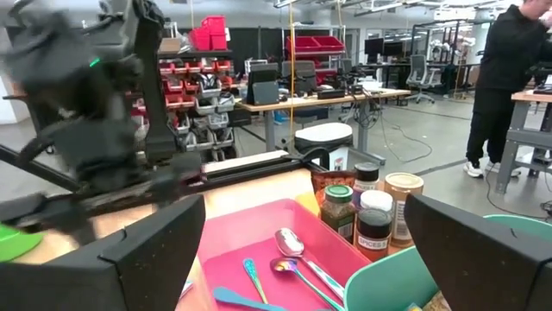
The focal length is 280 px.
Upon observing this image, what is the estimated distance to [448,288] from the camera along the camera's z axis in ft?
0.277

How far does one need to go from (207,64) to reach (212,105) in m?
0.321

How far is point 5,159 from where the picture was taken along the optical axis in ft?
1.674

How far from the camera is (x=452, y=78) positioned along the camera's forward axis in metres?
5.242

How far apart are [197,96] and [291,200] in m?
1.938

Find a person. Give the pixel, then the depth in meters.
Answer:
(509, 69), 2.095 meters

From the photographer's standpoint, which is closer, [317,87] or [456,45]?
[317,87]

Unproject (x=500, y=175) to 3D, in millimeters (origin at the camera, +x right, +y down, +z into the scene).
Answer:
(1843, 149, 2289)

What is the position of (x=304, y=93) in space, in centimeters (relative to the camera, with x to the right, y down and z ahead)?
(28.1, -67.4, 295.7)

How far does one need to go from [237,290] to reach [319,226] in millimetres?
151

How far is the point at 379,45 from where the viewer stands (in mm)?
5295

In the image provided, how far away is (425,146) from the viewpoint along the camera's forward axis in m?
3.541

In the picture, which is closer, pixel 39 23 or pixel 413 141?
pixel 39 23

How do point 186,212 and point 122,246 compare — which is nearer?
point 122,246

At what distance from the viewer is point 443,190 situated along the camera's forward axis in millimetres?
2436

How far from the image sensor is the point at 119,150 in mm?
253

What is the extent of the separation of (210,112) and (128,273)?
2305 mm

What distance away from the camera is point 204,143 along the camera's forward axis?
234.0 cm
